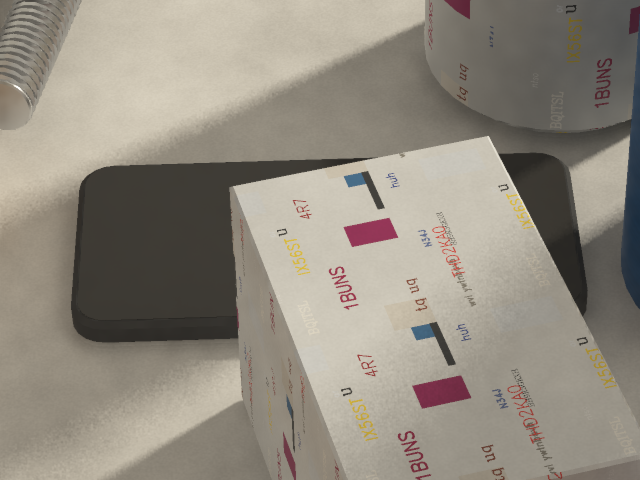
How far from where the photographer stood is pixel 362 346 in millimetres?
595

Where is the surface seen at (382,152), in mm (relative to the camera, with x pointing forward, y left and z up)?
(768, -19, 27)

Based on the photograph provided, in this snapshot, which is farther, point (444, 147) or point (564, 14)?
point (564, 14)

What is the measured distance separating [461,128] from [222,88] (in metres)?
0.077

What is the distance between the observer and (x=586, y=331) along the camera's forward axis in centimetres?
59.8

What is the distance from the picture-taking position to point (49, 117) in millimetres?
784

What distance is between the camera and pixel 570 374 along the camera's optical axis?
58.7 centimetres

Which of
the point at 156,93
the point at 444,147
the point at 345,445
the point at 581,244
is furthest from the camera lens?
the point at 156,93

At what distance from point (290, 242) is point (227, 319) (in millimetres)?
85

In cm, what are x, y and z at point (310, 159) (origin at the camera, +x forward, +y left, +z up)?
(76.6, 0.3, 2.4)

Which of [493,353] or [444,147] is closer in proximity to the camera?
[493,353]

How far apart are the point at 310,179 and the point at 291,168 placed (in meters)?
0.110

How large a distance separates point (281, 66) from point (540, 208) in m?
0.110

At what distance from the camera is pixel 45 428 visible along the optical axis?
2.246ft

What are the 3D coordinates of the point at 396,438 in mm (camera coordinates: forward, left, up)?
(573, -17, -45)

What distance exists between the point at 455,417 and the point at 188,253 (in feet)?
0.542

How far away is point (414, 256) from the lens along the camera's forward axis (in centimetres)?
61.8

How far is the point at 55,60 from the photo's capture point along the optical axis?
2.577 ft

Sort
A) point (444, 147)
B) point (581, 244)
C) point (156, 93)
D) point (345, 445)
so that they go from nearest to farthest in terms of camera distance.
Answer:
point (345, 445)
point (444, 147)
point (581, 244)
point (156, 93)

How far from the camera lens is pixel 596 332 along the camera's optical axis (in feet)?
2.322

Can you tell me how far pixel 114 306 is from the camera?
0.708 m

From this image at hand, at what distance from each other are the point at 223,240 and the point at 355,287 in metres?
0.123

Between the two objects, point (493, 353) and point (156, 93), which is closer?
point (493, 353)
